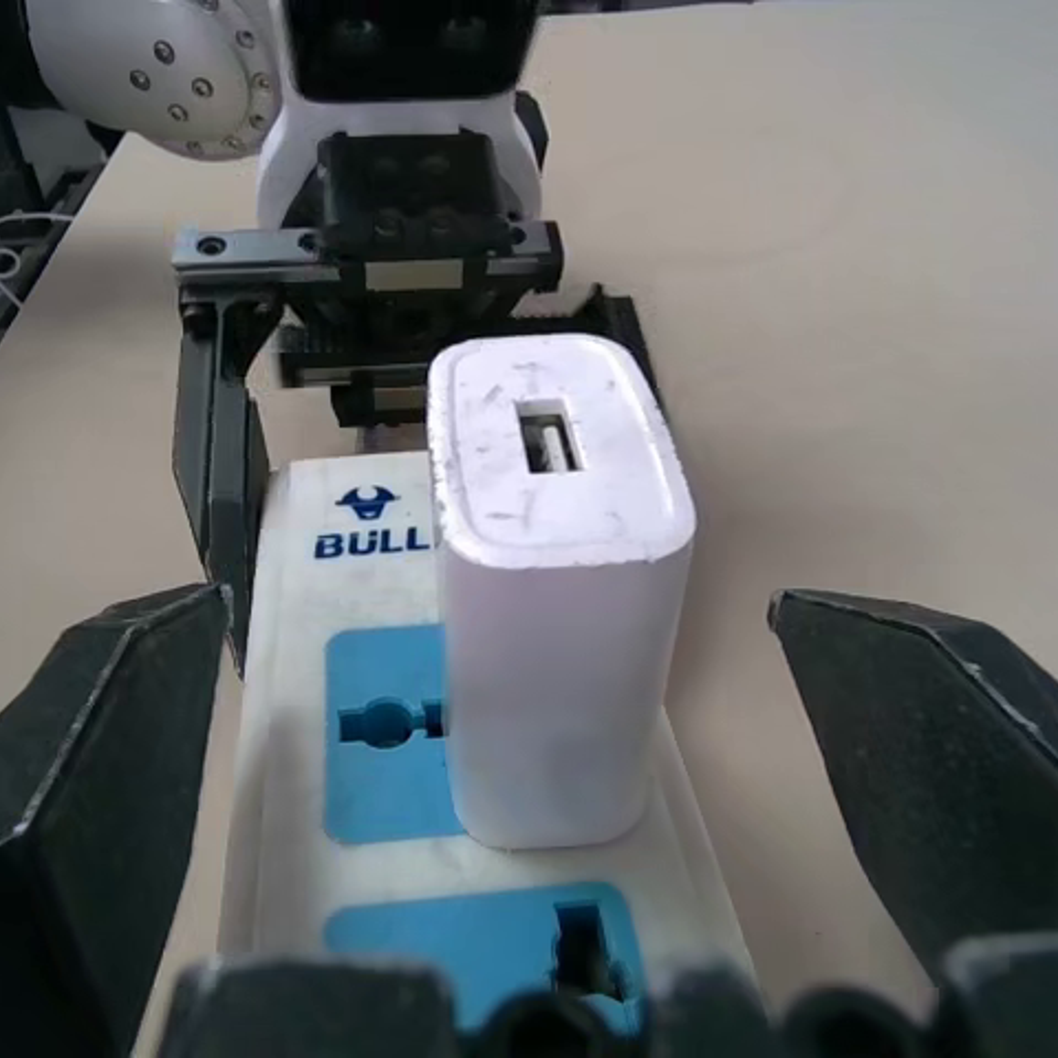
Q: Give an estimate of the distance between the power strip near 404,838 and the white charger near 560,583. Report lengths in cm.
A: Straight line: 4.2 centimetres.
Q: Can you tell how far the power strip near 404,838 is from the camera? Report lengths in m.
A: The depth is 0.101 metres.
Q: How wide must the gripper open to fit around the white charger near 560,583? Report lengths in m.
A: 0.022 metres wide.
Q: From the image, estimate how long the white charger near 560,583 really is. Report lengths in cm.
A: 5.7 centimetres end to end.
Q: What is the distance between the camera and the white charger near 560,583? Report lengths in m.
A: About 0.077 metres.
